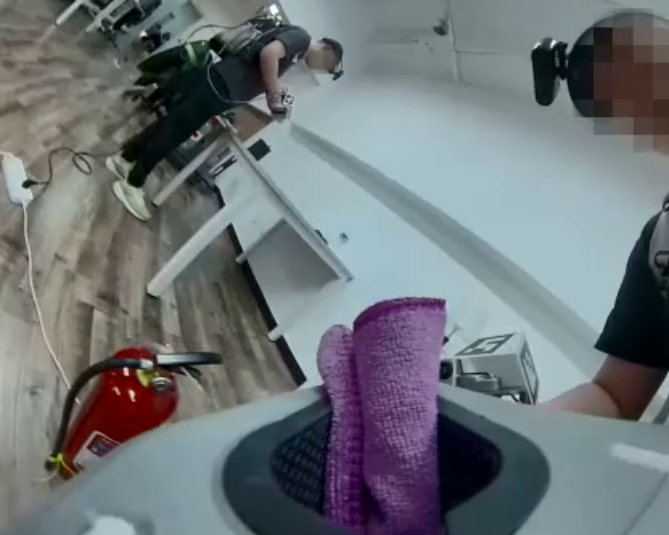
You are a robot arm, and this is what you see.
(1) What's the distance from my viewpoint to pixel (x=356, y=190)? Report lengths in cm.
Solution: About 210.9 centimeters
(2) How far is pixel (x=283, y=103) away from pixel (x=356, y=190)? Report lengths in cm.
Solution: About 98.5 centimeters
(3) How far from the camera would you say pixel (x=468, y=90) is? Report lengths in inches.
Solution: About 77.9 inches
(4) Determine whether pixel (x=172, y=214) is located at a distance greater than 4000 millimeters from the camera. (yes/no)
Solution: No
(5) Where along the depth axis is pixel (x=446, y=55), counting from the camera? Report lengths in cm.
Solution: About 193.7 centimeters
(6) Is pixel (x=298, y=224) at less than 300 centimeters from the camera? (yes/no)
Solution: Yes
